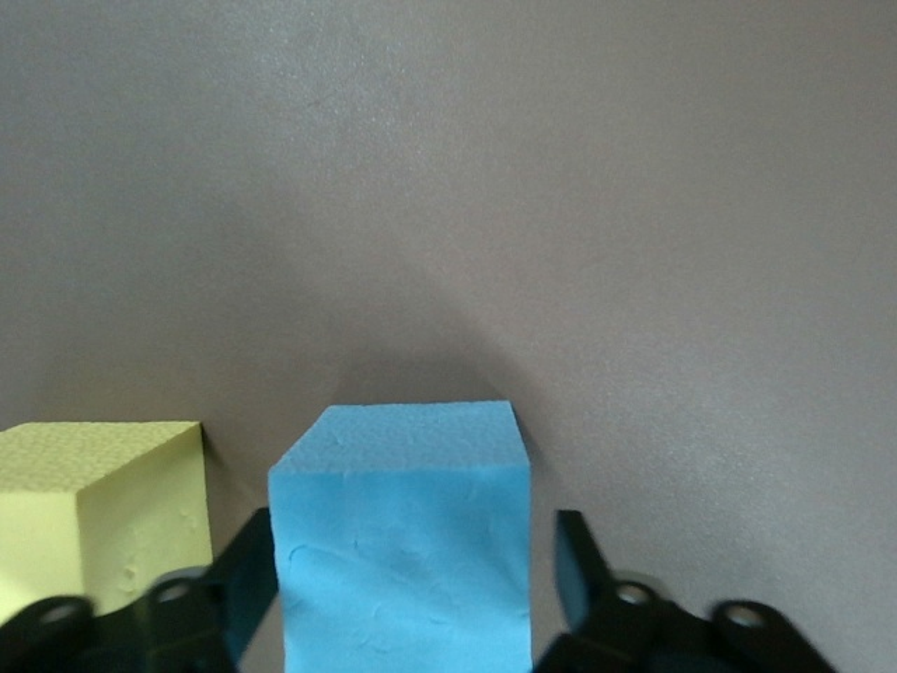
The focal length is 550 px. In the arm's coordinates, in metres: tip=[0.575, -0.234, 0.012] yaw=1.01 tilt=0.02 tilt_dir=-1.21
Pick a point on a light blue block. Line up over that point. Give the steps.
Light blue block: pixel (402, 554)
Spot straight below the gripper: (419, 547)
Error right in the picture ≈ 0.000 m
Error up in the picture ≈ 0.019 m
Picture right, in the arm's axes = (cos(yaw), sin(yaw)) = (cos(1.01), sin(1.01)) = (0.532, 0.847)
Picture up, in the arm's axes = (-sin(yaw), cos(yaw)) = (-0.847, 0.532)
Move = error right · picture right + error up · picture up = 0.000 · (0.532, 0.847) + 0.019 · (-0.847, 0.532) = (-0.016, 0.010) m
New position = tip + move = (0.575, -0.234) + (-0.016, 0.010) = (0.559, -0.224) m
Distance to move = √((-0.016)² + 0.010²) = 0.019 m
Already lined up (within 0.02 m)? 0.019 < 0.02, so yes
